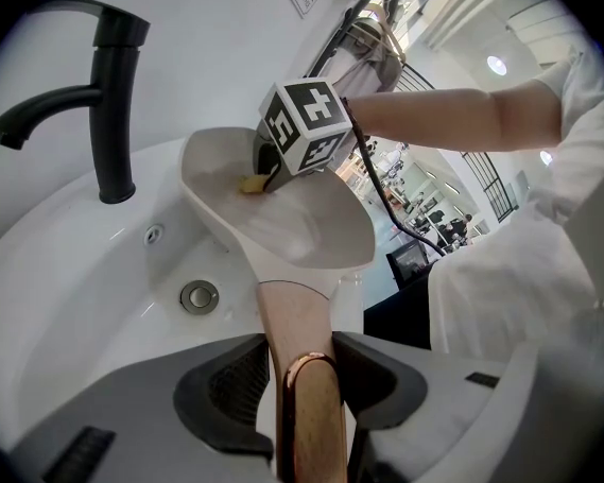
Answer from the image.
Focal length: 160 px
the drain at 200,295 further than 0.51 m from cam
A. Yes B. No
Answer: B
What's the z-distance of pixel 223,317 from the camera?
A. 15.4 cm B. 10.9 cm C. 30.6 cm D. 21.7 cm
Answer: D
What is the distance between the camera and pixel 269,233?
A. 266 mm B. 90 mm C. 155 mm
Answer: A
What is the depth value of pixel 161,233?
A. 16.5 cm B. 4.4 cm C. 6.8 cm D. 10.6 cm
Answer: A
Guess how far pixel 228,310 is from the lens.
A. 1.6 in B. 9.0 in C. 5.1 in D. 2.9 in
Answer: B
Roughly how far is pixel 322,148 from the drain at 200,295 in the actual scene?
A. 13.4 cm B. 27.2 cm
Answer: B
